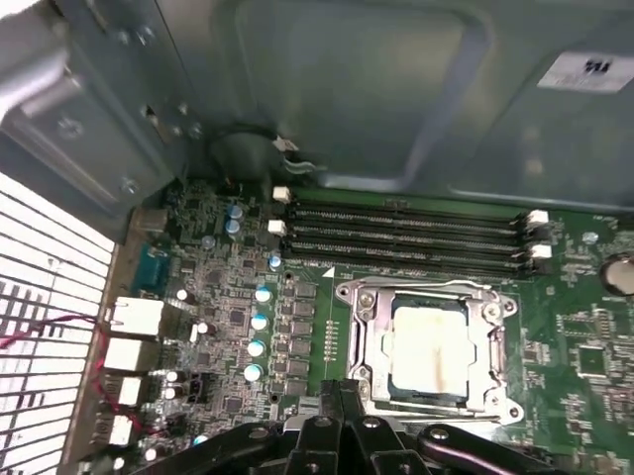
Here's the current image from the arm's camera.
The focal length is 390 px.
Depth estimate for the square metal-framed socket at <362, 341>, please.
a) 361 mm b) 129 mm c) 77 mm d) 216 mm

d)

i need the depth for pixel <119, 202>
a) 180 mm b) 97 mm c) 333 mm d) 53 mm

a)

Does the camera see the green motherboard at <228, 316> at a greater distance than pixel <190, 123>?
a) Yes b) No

a)

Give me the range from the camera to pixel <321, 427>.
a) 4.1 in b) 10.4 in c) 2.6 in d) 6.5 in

a)

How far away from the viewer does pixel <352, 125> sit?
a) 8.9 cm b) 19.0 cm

b)

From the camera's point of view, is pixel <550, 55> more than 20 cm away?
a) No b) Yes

a)

